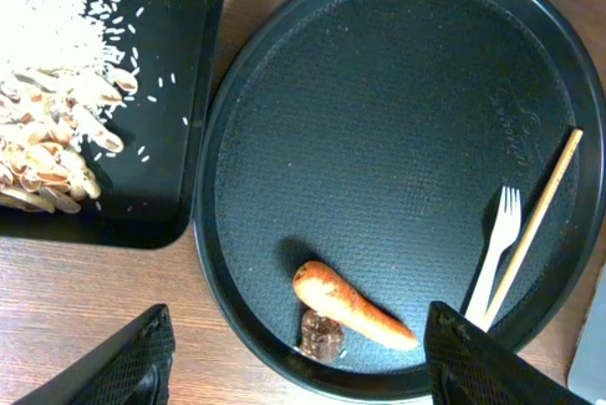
With a barrier placed midway between the white fork located at 494,256 and the carrot located at 351,308, which side of it in the image, right or left, would the arm reach to grab the white fork located at 494,256?
1: right
2: left
1
Would the part of the round black tray located at 401,119 survive a crop that discards the left half of the image?
1: no
2: yes
2
If this photo were cut into a left photo and a right photo, which one, left or right, would the white fork located at 494,256 mostly be missing from?
1: right
2: left
2
In which direction, right or left, would the shallow black tray located at 202,106 travel across the frame if it were taken away from the middle?
1: left
2: right
1
